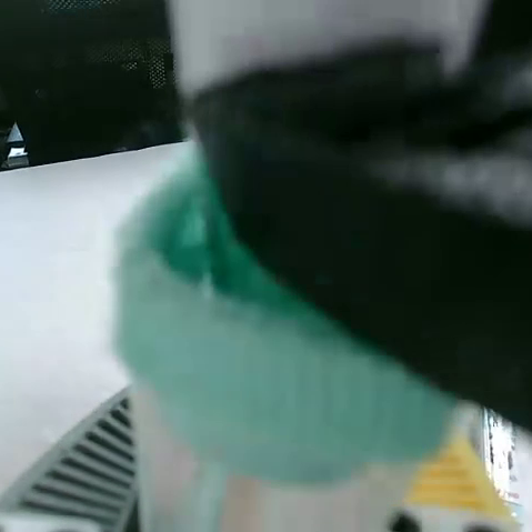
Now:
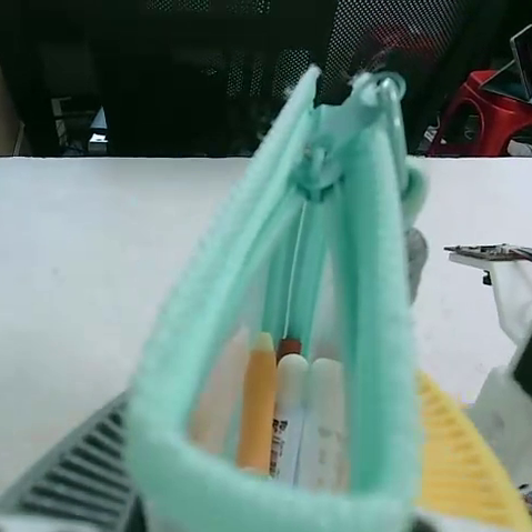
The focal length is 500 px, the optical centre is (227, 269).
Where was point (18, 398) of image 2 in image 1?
out of view
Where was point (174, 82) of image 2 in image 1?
[88, 80]
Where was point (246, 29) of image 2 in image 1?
[150, 13]
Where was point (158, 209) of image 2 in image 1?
[84, 213]
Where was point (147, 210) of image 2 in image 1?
[72, 217]
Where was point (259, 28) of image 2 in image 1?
[163, 9]
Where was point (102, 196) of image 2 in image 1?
[22, 209]
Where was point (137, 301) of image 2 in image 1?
[71, 314]
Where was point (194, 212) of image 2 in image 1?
[123, 210]
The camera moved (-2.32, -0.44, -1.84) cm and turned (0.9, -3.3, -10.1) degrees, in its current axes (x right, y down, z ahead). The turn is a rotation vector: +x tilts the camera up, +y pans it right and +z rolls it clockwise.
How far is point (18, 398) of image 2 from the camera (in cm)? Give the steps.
In image 1: out of view, so can't triangulate
Estimated depth ≈ 29.0 cm
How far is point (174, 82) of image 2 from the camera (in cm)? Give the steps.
In image 1: (88, 80)
Lens distortion: small
Without the rotation = (88, 80) rotated by (-0.9, 3.3, 10.1) degrees = (153, 73)
Parallax in x = 153 − 174 = -21 px
Pixels from centre = 153 − 227 = -74 px
Depth = (focal length × move right − pixels from centre × move ahead) ÷ parallax = (500 × (-2.32) − (-74) × (-1.84)) ÷ (-21) = (-1160 − 136.16) ÷ (-21) = -1296.16 ÷ (-21) = 61.7 cm
